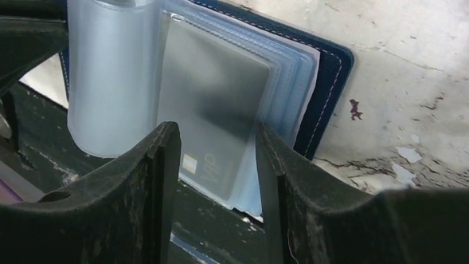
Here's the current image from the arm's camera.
Looking at this photo, what's the depth of the dark credit card at pixel (211, 84)? No need to be exact. Tell me briefly.
Roughly 16 centimetres.
